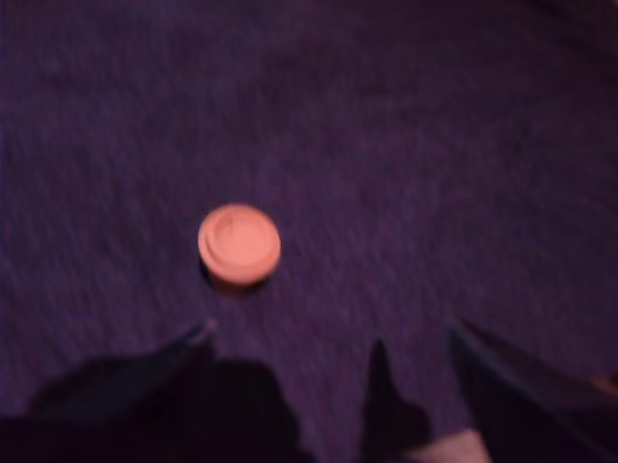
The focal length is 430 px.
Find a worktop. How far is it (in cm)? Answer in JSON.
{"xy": [435, 146], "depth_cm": 26.5}
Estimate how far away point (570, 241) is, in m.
0.256
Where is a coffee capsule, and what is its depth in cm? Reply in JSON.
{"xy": [240, 244], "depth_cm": 16.0}
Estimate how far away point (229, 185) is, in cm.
20.7
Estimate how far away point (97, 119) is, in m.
0.202
